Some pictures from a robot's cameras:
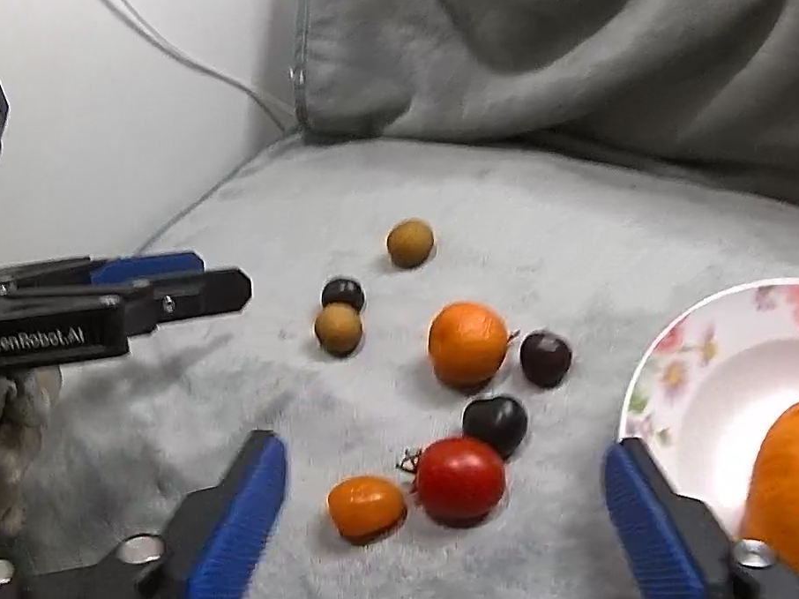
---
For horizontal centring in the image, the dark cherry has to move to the left.
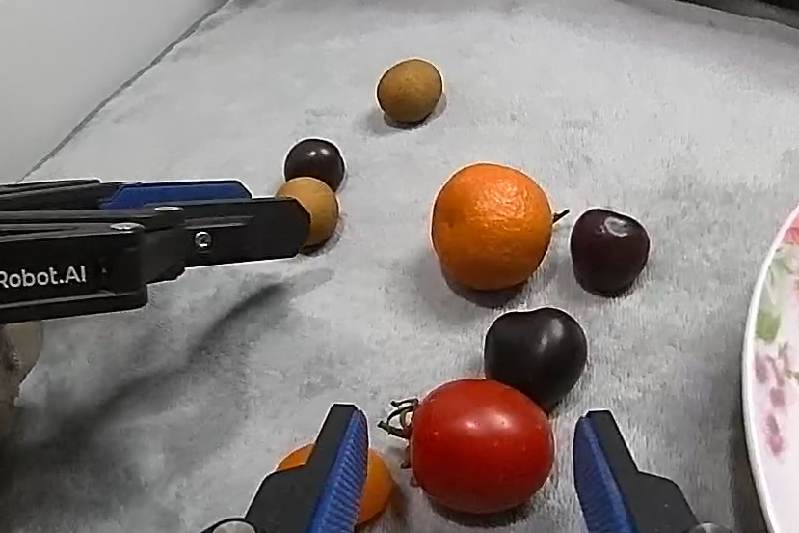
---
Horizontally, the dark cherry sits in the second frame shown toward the right.
